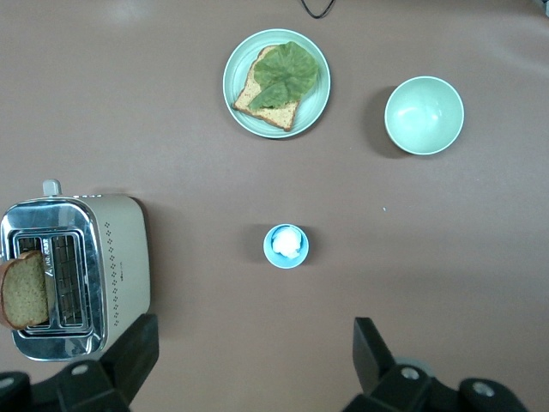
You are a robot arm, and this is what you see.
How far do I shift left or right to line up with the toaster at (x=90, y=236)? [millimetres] left: 271 millimetres
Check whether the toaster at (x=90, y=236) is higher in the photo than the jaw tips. yes
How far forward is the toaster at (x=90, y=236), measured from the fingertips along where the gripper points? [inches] approx. 13 inches
